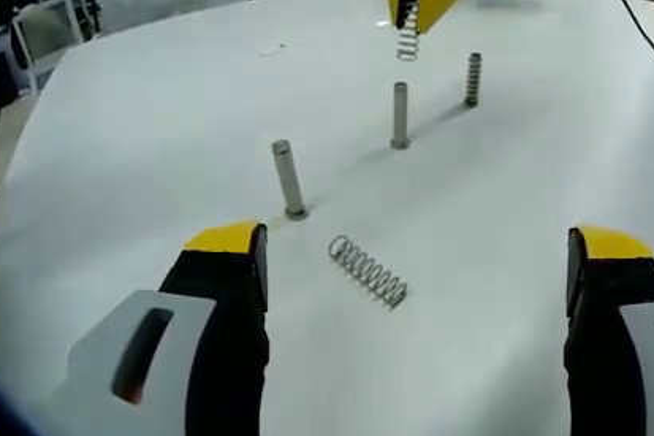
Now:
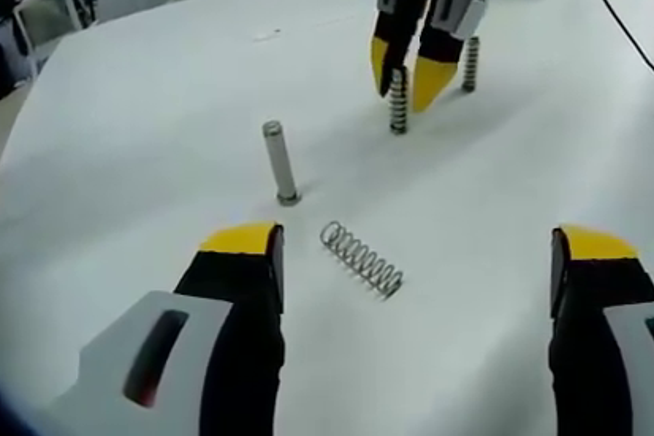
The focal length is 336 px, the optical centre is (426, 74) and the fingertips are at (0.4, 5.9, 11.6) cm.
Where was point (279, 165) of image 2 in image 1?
[287, 182]
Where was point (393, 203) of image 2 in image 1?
[398, 218]
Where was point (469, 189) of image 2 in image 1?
[473, 202]
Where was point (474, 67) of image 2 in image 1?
[476, 83]
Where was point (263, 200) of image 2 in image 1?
[271, 215]
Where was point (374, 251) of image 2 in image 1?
[380, 263]
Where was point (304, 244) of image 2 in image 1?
[312, 258]
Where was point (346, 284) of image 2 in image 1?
[352, 295]
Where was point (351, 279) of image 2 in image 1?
[357, 290]
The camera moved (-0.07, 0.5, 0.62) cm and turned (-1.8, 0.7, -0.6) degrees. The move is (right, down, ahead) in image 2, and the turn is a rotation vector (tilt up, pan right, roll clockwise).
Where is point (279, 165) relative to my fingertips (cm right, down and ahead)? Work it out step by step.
In image 1: (287, 182)
Lens distortion: too large to triangulate
Depth ≈ 18.5 cm
Right of the camera ≈ -8.9 cm
Down from the camera ≈ 5.5 cm
Offset = (right, down, depth) - fingertips = (-8.9, 5.5, 18.5) - (0.4, 5.9, 11.6) = (-9.3, -0.4, 6.9) cm
Would closing now pinch that exact spot? no
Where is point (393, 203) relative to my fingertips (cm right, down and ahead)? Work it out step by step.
In image 1: (398, 218)
Lens distortion: small
Without the rotation = (398, 218) rotated by (1.8, -0.7, 0.6) degrees = (393, 206)
Parallax in y = 206 - 203 = 3 px, too small to triangulate
Depth ≈ 20.8 cm
Right of the camera ≈ -2.2 cm
Down from the camera ≈ 8.4 cm
Offset = (right, down, depth) - fingertips = (-2.2, 8.4, 20.8) - (0.4, 5.9, 11.6) = (-2.6, 2.5, 9.2) cm
Would closing now pinch that exact spot? no
